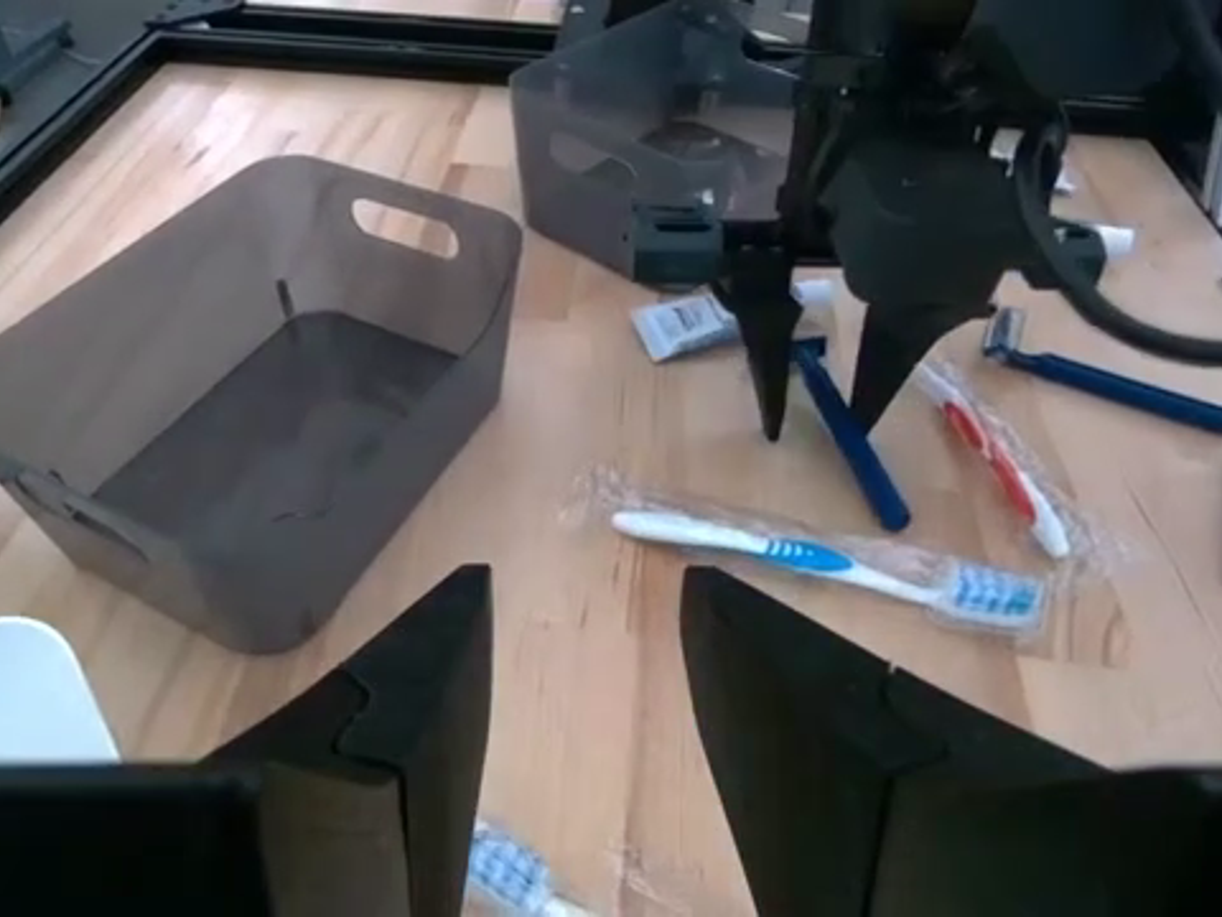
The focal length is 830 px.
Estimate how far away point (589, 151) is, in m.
0.415
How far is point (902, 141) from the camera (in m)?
0.275
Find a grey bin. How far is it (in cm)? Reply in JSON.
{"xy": [217, 416], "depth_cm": 37.5}
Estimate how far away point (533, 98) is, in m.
0.422
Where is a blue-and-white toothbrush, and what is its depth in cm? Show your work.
Location: (981, 597)
Opposite edges: (613, 523), (1040, 608)
Size in the image = √((1040 - 613)² + (608 - 523)²) = 435 px
Actual size ≈ 16.0 cm
Distance = focal length × actual size / size in the image = 830 × 16.0 / 435 = 30.5 cm
